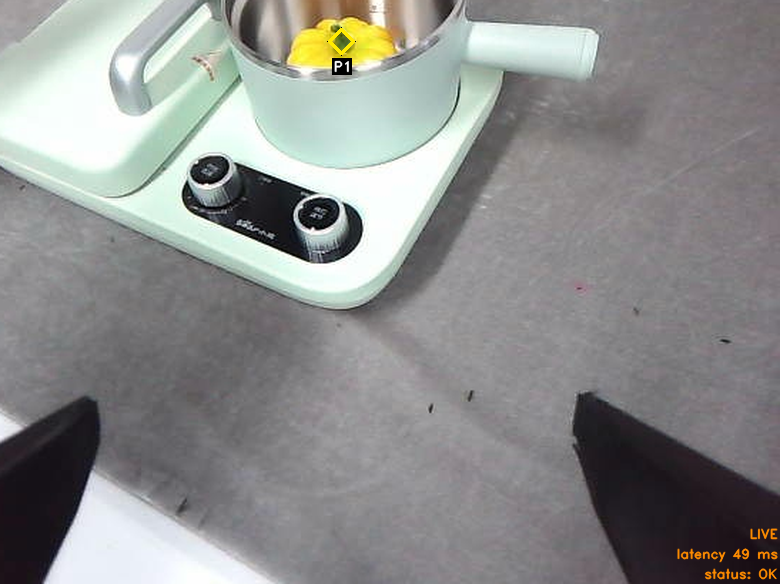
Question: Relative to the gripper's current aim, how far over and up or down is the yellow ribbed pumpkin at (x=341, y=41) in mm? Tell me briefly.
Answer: Move 4 mm to the right and 54 mm up.

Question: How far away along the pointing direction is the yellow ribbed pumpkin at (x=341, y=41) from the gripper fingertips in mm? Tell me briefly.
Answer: 354 mm forward.

